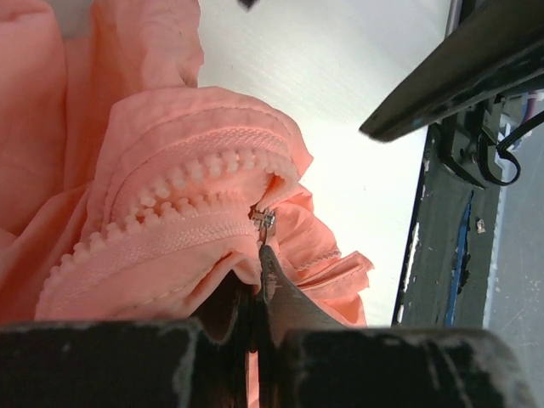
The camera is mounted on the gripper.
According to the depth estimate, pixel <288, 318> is 8 centimeters from the camera.
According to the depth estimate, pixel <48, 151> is 10 centimeters from the camera.
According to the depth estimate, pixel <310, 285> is 15 centimeters from the camera.
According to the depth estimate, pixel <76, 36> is 12 centimeters from the camera.
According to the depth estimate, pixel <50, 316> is 6 centimeters from the camera.
